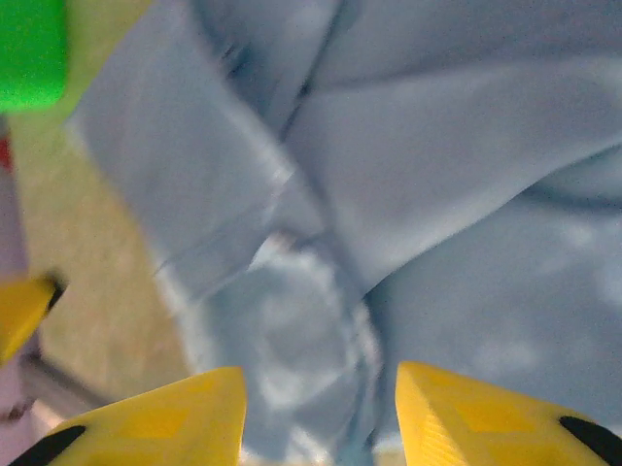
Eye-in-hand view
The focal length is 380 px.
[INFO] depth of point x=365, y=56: 19.7 cm
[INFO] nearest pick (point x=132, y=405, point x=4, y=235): point x=132, y=405
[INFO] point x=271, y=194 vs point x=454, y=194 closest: point x=454, y=194
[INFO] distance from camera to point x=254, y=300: 27.3 cm
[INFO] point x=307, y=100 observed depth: 21.3 cm
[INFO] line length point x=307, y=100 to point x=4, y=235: 55.9 cm
